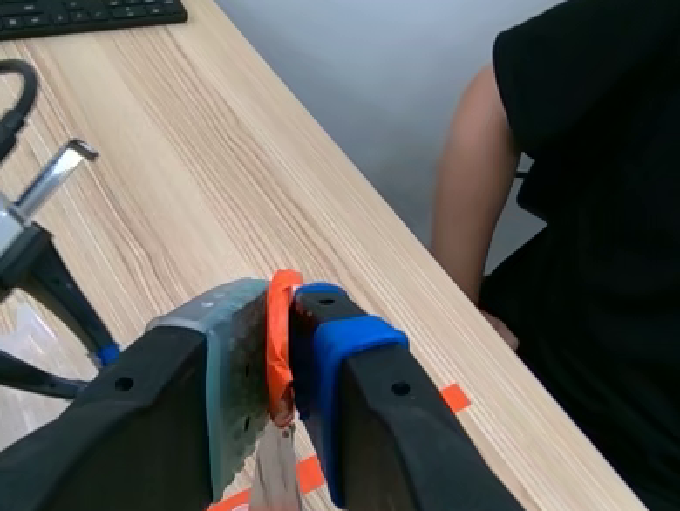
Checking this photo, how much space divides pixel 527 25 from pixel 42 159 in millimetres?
457

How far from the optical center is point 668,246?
600 mm

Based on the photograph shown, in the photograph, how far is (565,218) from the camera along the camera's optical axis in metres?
0.708

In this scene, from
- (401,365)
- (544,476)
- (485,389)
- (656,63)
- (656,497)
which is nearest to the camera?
(401,365)

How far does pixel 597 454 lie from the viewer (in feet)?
1.619

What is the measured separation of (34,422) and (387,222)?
328 millimetres

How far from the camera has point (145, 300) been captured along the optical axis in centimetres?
49.6

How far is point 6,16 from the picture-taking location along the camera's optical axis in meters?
0.653

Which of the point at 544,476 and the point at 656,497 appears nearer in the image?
the point at 544,476

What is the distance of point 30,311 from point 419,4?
58.0 cm

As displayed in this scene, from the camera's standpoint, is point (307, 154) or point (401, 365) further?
point (307, 154)

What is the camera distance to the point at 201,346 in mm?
98

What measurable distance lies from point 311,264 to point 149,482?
0.469m

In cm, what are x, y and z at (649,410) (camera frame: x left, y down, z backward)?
(-29.3, 14.7, -63.3)

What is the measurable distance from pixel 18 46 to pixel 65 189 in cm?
19.4

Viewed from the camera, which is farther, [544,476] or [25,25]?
[25,25]

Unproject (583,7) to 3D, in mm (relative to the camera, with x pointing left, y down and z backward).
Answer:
(-221, -225, -627)

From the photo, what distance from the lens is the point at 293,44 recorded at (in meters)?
0.883

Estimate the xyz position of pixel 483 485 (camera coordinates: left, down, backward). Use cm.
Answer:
(-1.5, 2.4, -6.9)

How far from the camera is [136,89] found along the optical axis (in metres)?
0.645

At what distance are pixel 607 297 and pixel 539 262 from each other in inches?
4.24

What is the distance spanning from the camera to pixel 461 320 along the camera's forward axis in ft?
1.805

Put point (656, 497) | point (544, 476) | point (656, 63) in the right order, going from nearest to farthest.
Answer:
point (544, 476) → point (656, 63) → point (656, 497)
